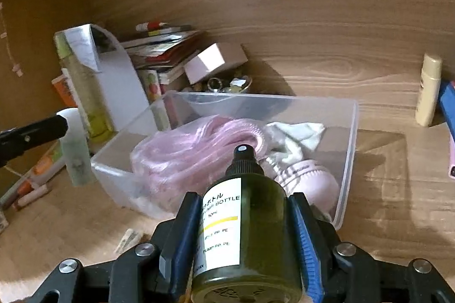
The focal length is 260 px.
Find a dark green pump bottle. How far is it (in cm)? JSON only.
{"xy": [245, 269], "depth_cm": 7.2}
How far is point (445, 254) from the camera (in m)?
0.164
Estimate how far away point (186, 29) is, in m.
0.423
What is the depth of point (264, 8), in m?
0.355
